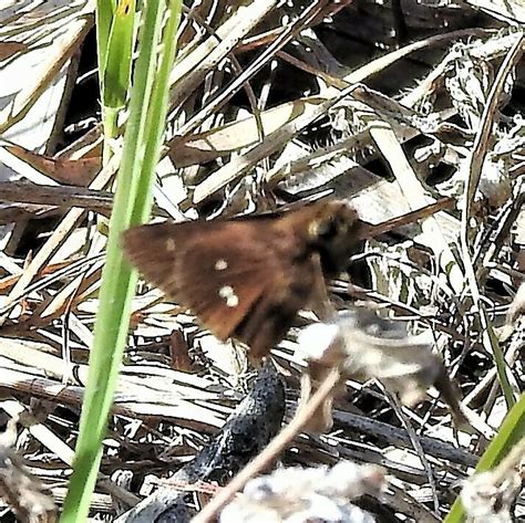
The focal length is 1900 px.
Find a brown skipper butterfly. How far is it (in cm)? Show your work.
Pixel: (253, 264)
Opposite edges: (148, 280), (450, 202)
Size in the image = sqrt((450 - 148)^2 + (280 - 202)^2) = 312 px
Real size: about 2.3 cm
Depth = focal length * real size / size in the image = 1900 * 2.3 / 312 = 14.0 cm
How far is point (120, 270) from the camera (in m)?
0.134
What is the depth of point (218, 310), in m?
0.143
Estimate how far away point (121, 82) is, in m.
0.192
